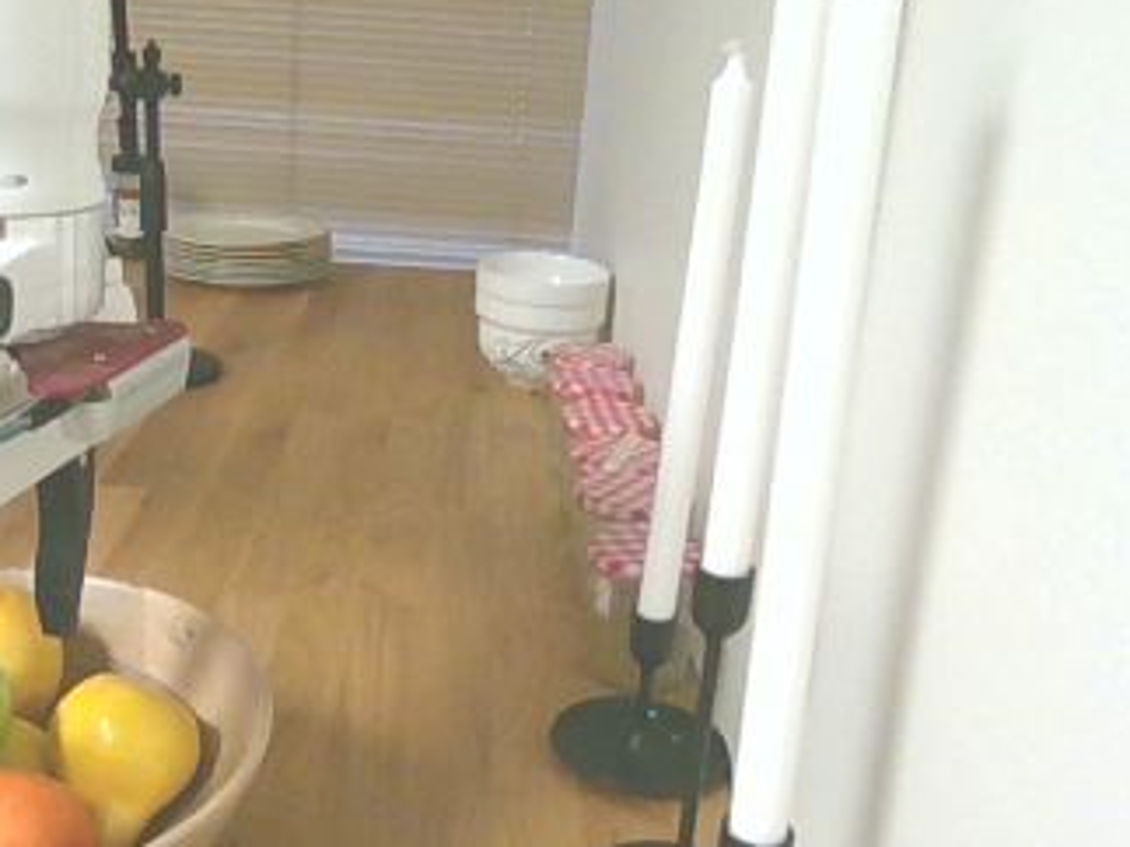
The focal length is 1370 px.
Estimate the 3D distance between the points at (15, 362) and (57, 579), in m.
0.14
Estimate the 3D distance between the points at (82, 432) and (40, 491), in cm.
4.2
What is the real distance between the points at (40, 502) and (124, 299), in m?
0.10
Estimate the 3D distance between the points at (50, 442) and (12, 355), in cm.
5.9
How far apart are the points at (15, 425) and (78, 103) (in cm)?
13.4
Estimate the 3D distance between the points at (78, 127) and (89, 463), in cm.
17.8
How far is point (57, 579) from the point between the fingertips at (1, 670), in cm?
5.0
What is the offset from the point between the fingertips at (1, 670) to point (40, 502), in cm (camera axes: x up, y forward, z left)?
7.5, 1.5, -1.4
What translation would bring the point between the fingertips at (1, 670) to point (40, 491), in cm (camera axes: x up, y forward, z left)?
8.0, 1.3, -1.4
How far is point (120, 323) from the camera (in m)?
0.63
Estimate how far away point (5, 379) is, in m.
0.55
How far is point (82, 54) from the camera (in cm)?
50.9
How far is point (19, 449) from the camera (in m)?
0.57
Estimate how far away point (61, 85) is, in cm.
50.5
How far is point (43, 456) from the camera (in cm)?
58.6
